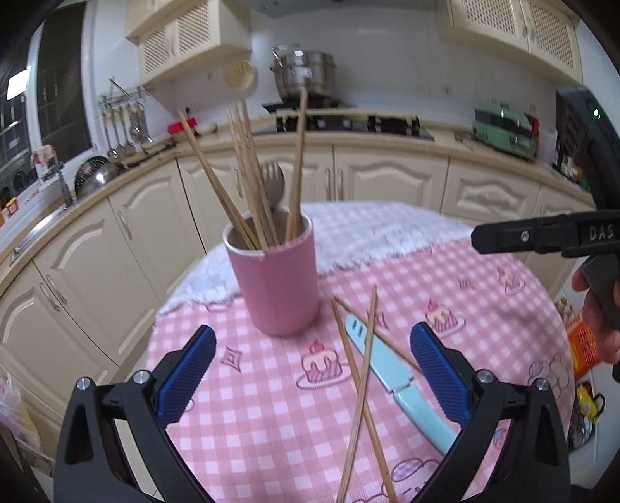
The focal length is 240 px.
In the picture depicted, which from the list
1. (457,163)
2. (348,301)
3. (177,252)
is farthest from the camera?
(177,252)

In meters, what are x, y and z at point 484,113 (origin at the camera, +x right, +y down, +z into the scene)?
(0.724, -0.613, 0.663)

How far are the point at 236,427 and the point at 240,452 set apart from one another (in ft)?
0.08

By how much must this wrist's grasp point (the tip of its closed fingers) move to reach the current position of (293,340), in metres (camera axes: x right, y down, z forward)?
(-0.020, 0.051, 0.109)

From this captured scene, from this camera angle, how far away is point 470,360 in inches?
7.60

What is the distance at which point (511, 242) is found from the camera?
0.328ft

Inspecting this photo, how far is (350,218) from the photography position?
42.4 centimetres

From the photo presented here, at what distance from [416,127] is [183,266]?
1.40 metres

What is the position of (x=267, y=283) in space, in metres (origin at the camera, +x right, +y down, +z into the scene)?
(-0.037, 0.021, 0.196)

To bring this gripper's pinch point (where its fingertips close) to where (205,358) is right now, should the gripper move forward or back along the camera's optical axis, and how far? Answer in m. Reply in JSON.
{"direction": "back", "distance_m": 0.034}

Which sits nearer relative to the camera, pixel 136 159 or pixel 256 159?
pixel 256 159

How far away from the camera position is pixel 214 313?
0.27 meters

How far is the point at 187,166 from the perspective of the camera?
1010 mm

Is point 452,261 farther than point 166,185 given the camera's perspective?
No

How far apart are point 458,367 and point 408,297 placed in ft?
0.69

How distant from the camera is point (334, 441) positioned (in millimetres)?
153

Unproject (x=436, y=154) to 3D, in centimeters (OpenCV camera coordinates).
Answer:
(41.1, -34.9, 66.0)

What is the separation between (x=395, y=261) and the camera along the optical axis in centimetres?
32.7

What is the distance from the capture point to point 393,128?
856 mm

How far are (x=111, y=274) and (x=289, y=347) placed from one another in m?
0.99

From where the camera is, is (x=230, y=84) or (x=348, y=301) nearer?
(x=348, y=301)

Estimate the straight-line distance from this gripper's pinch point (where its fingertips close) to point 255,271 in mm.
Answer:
77

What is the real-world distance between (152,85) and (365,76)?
57.52 inches

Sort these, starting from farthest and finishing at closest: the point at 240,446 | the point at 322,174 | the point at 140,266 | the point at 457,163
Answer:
the point at 140,266 > the point at 322,174 > the point at 457,163 > the point at 240,446

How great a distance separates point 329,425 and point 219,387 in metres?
0.11

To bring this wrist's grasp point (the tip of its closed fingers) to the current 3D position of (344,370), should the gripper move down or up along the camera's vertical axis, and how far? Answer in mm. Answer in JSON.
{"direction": "down", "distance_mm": 71}

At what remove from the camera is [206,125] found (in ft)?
4.47
